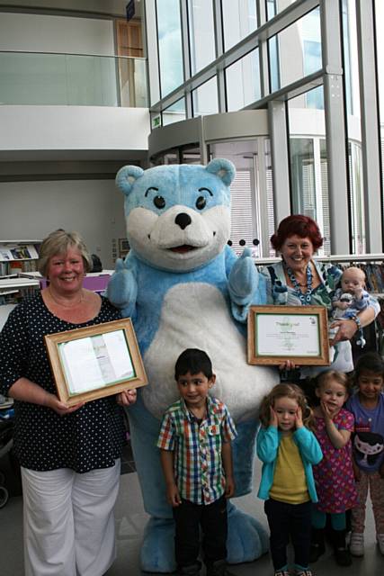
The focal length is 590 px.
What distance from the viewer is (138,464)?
2.49m

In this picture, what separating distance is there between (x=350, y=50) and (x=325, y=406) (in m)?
4.97

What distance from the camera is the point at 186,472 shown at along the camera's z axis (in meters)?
2.16

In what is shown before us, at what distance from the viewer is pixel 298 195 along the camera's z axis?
7512 millimetres

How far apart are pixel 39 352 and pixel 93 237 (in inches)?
429

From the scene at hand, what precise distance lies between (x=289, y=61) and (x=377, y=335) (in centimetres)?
455

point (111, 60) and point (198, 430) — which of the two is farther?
point (111, 60)

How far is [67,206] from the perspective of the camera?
12562 millimetres

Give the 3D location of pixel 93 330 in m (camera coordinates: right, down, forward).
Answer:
(-0.35, 0.15, 2.08)

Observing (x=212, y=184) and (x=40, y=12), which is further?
(x=40, y=12)

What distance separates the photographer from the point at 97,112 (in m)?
10.6

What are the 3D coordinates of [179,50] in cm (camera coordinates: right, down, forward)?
(-23, -427, 1070)

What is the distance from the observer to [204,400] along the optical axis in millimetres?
2176

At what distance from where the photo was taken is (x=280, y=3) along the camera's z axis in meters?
7.31

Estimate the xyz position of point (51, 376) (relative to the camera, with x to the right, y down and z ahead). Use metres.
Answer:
(-0.48, 0.31, 2.05)

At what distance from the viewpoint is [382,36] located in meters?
5.86

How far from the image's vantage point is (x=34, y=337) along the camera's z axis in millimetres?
2010

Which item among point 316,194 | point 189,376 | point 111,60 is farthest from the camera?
point 111,60

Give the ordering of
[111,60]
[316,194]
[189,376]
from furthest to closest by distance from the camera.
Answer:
1. [111,60]
2. [316,194]
3. [189,376]

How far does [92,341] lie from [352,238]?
190 inches

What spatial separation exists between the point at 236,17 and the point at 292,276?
7.14m

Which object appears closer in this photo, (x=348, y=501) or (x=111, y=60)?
(x=348, y=501)

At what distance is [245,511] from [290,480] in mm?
857
